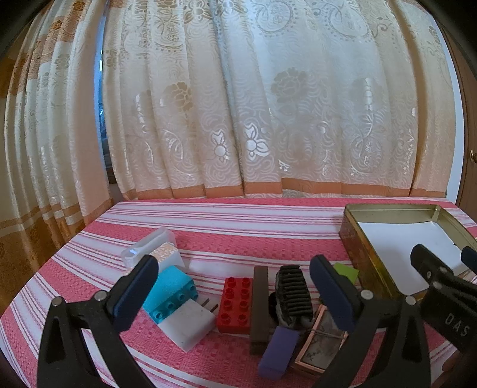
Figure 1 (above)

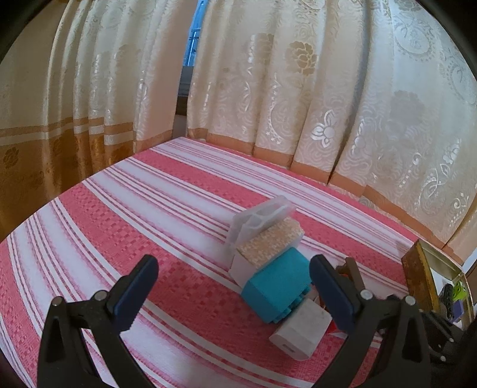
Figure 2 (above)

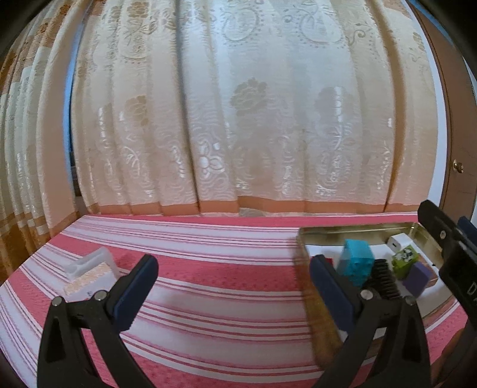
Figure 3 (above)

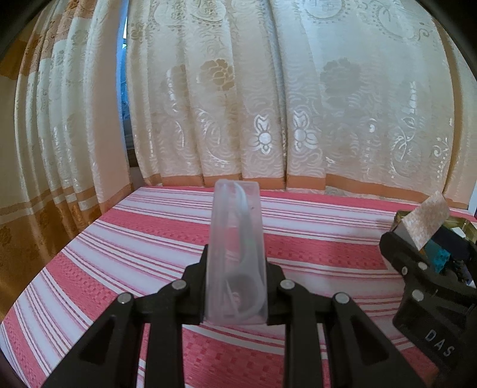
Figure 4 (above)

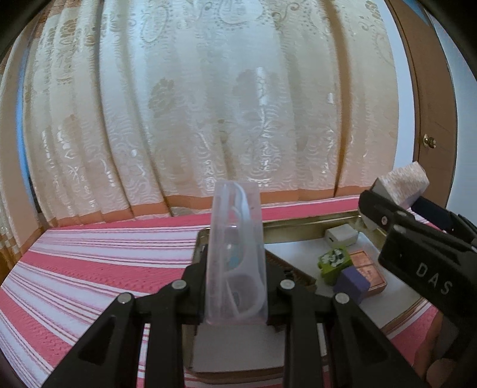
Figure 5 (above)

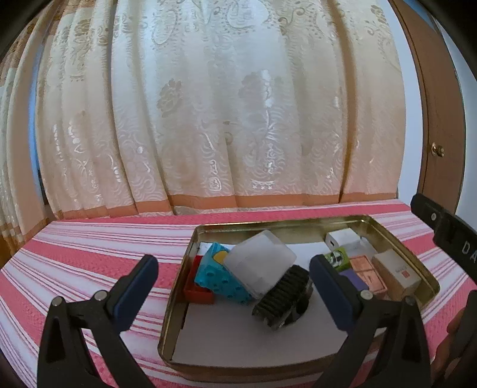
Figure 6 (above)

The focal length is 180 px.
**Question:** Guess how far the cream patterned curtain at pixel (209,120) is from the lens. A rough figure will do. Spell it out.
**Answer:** Thirty-two centimetres.

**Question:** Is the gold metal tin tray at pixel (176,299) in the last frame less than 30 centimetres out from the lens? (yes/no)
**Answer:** Yes.

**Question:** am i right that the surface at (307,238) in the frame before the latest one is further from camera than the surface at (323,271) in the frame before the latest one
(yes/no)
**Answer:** Yes.

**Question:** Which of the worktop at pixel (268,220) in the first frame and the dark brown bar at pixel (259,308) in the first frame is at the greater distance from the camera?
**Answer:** The worktop.

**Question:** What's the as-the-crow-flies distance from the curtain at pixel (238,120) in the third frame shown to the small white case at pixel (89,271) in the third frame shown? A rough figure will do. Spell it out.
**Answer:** Thirty-nine centimetres.

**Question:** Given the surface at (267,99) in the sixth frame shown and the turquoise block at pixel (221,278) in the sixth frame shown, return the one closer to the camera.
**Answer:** The turquoise block at pixel (221,278) in the sixth frame shown.

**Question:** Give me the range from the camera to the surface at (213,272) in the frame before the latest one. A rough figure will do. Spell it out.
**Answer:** Seven centimetres.

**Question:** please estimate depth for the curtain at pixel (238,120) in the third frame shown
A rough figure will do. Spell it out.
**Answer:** Thirty-seven centimetres.

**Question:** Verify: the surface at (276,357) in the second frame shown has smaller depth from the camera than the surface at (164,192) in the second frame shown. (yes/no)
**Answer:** Yes.

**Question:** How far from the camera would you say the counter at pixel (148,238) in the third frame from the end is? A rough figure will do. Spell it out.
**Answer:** Twenty-seven centimetres.

